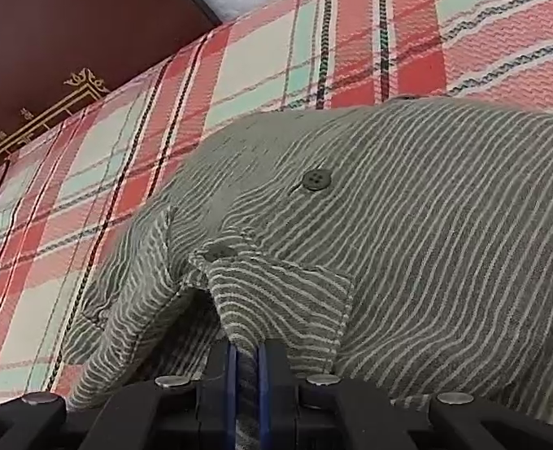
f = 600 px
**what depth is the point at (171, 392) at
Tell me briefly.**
From the viewpoint of this photo, the point at (171, 392) is 99 mm away.

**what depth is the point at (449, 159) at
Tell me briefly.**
From the viewpoint of this photo, the point at (449, 159) is 216 mm away.

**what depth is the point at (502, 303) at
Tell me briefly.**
From the viewpoint of this photo, the point at (502, 303) is 176 mm away.

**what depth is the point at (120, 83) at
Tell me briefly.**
From the viewpoint of this photo, the point at (120, 83) is 657 mm away.

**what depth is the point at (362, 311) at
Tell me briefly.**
From the viewpoint of this photo, the point at (362, 311) is 192 mm away.

